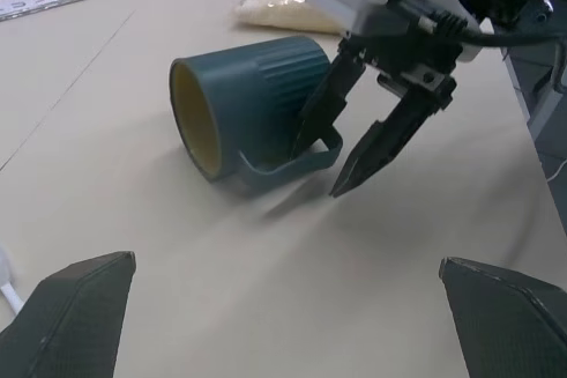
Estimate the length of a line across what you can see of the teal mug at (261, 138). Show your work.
Real span: about 9.1 cm
Endpoints: (243, 46), (271, 188)
Span in the image = sqrt((271 - 243)^2 + (188 - 46)^2) = 145 px
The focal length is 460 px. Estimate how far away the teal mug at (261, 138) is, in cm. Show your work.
Depth = focal length * real span / span in the image = 460 * 9.1 / 145 = 28.9 cm
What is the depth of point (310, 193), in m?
0.313
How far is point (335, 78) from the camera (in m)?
0.272
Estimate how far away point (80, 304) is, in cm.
7.1
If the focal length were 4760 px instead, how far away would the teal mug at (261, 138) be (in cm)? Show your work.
Depth = focal length * real span / span in the image = 4760 * 9.1 / 145 = 298.7 cm
